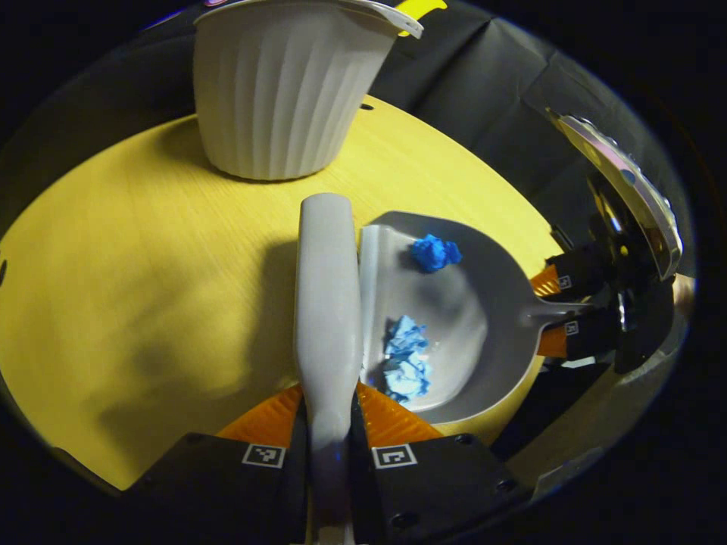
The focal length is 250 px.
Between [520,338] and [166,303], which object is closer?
[166,303]

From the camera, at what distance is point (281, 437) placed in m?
0.074

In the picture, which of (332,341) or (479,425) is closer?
(332,341)

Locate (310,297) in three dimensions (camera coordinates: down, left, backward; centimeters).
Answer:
(1.4, 2.6, -11.8)

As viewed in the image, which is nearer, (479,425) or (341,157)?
(479,425)

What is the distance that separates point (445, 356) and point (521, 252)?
24.5 cm

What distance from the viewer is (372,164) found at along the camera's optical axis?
299mm

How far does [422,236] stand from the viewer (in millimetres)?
245

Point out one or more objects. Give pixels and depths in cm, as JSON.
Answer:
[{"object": "broom", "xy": [326, 303], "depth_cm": 11.8}]

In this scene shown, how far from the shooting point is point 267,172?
0.708 feet

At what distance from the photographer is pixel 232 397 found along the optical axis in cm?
13.6

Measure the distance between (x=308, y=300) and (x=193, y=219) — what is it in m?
0.164

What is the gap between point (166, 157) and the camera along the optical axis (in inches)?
7.91

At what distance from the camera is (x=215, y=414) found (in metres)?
0.124

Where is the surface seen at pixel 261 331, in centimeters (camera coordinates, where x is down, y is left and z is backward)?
(5.1, 7.5, -16.5)

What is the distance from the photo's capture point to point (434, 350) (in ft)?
0.648

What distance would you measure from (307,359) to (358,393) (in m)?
0.042

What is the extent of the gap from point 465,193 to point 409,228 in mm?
177
